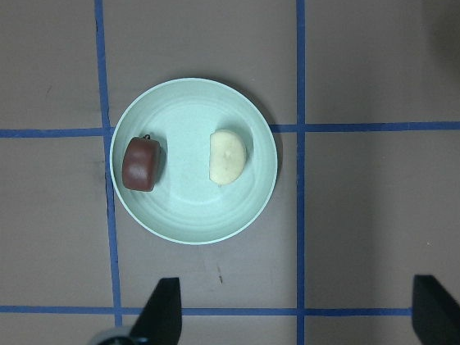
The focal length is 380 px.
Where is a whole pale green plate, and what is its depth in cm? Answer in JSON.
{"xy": [193, 227], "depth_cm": 47.7}
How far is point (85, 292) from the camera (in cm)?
50.5
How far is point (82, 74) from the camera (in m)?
0.470
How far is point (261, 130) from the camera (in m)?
0.457
